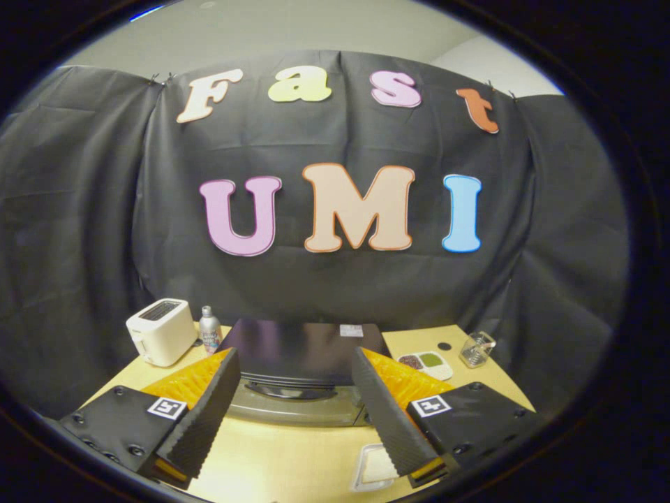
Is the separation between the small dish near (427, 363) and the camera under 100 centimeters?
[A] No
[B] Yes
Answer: [B]
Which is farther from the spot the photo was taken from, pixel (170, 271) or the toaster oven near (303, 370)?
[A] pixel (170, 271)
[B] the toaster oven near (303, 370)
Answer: [A]
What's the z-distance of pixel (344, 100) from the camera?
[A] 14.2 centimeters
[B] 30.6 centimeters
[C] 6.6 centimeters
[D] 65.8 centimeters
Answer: [D]
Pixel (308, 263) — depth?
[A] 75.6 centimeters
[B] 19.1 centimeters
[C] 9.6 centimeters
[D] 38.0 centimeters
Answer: [A]
